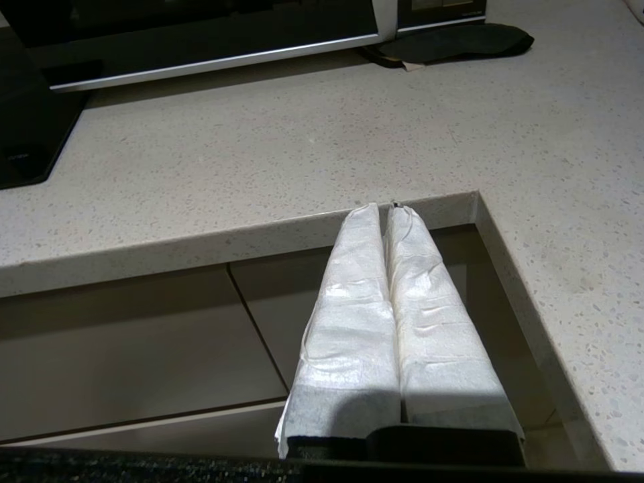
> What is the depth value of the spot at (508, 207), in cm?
Somewhere near 31.2 centimetres.
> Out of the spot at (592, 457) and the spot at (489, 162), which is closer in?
That would be the spot at (592, 457).
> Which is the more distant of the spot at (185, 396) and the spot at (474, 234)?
The spot at (185, 396), it's more distant.
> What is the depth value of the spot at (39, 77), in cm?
About 55.4 centimetres.
